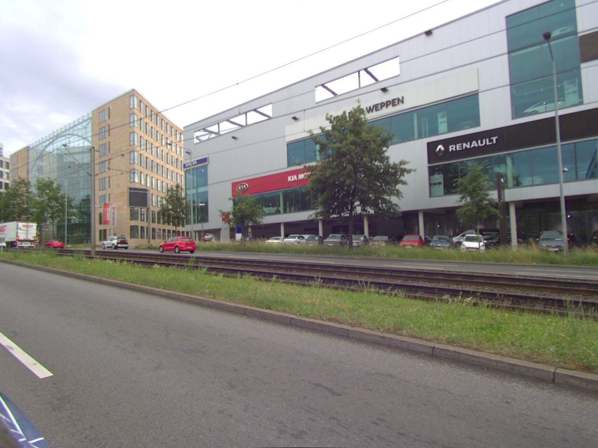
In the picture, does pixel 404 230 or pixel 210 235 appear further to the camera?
pixel 210 235

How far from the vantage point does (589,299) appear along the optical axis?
8148 millimetres

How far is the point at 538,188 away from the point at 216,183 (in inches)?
1603

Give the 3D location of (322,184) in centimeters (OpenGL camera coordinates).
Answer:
(178, 288, -2761)

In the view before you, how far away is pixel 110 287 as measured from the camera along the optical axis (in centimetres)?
1014

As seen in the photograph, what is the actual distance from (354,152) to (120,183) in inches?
2359

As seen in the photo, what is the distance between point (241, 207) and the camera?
35479mm

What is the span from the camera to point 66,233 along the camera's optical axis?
6304cm

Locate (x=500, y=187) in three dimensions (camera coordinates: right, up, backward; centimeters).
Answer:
(1521, 267, -2803)

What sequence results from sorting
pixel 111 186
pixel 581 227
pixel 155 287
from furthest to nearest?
1. pixel 111 186
2. pixel 581 227
3. pixel 155 287

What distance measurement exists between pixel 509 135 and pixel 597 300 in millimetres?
26616

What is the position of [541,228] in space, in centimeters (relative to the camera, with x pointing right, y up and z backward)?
(2444, -44, -3742)

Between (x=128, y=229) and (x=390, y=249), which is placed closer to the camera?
(x=390, y=249)

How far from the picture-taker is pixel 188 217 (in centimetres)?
4490

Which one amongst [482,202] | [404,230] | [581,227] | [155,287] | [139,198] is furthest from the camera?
[404,230]

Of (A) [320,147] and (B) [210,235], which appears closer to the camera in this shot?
(A) [320,147]

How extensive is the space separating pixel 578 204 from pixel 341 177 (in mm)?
25038

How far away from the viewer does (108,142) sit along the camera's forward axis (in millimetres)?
75636

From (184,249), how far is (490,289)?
26115 mm

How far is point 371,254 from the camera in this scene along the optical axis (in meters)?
27.2

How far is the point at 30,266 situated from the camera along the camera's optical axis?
16219mm

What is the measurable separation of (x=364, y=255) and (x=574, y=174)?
17069 mm

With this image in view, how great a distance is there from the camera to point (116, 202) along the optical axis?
72860 millimetres
